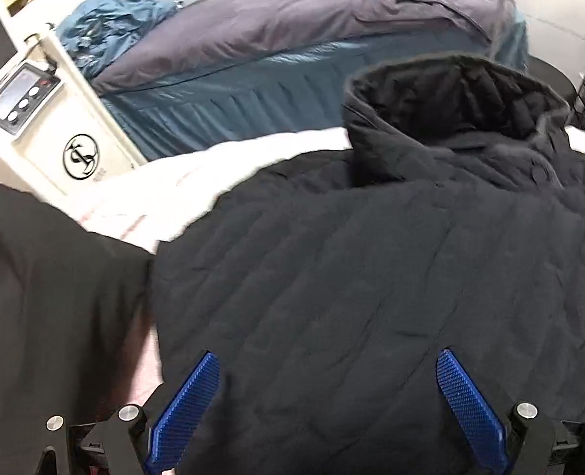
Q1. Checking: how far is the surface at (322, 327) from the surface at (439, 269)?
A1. ~71 mm

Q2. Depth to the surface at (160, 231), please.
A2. ~309 mm

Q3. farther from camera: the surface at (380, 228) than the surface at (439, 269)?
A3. Yes

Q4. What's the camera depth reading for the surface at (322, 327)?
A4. ~150 mm

